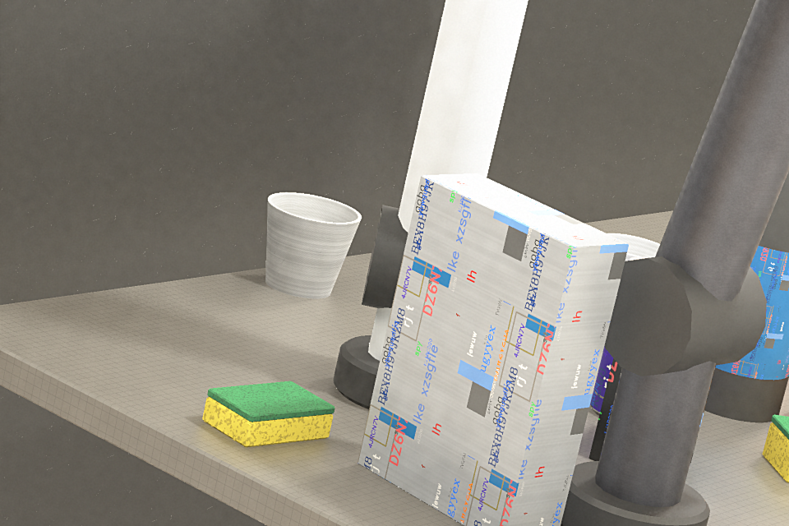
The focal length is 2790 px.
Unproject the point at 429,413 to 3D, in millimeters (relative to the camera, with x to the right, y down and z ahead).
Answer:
(26, 111, 2049)

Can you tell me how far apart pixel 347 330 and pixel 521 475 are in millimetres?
456

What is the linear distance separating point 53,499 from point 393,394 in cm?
64.6

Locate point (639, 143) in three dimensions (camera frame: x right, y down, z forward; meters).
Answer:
(0.283, -0.138, 3.222)

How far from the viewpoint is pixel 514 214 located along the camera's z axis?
1991 mm

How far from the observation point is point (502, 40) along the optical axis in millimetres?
2144

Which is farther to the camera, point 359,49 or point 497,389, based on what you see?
point 359,49

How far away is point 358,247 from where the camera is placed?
2864mm

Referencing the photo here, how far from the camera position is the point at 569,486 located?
6.669 feet

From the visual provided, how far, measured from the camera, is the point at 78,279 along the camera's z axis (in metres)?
2.544

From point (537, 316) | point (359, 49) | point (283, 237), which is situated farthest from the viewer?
point (359, 49)

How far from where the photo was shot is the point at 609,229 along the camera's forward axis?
2.940m

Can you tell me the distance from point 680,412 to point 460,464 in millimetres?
164

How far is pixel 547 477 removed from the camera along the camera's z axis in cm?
201.1

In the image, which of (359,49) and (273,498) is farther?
(359,49)

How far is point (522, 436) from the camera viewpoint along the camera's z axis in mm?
1984

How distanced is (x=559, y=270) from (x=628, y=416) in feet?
0.492
